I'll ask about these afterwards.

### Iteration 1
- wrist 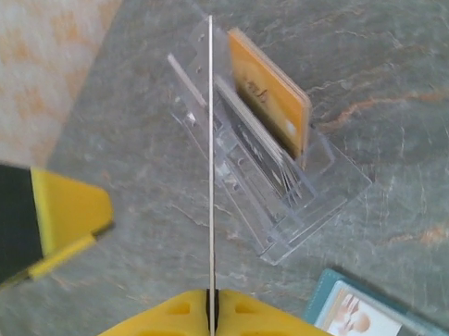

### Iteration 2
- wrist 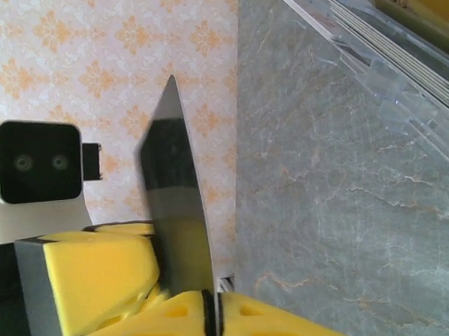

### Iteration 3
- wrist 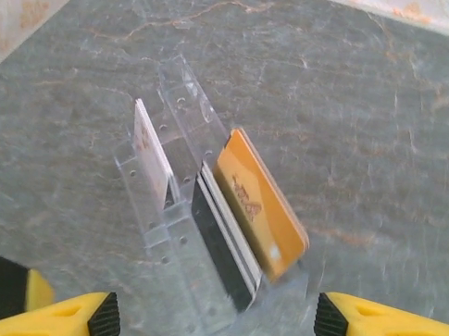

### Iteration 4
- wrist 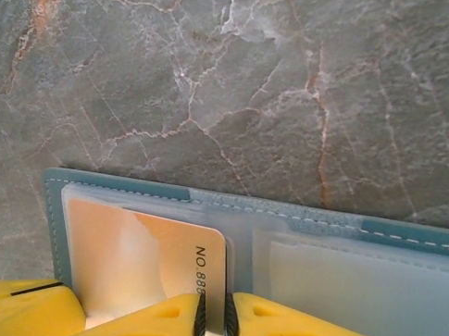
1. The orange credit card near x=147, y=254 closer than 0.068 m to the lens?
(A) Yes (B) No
(B) No
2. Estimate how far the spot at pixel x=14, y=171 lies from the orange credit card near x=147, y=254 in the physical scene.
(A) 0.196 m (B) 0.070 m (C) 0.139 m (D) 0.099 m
(B) 0.070 m
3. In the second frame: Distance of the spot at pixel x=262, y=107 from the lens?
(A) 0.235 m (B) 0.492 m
(B) 0.492 m
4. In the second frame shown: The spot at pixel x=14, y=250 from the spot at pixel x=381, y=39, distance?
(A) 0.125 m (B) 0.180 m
(B) 0.180 m
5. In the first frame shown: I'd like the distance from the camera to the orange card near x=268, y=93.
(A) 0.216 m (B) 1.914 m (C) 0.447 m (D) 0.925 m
(A) 0.216 m
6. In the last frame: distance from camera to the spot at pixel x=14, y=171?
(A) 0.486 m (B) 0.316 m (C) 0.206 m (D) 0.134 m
(D) 0.134 m
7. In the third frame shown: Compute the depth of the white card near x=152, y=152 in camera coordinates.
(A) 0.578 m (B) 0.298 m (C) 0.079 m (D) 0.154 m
(B) 0.298 m
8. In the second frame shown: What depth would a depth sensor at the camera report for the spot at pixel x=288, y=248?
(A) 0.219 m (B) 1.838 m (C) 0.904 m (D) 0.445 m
(D) 0.445 m
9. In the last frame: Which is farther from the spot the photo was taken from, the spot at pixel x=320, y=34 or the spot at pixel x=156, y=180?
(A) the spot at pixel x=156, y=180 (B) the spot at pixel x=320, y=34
(A) the spot at pixel x=156, y=180
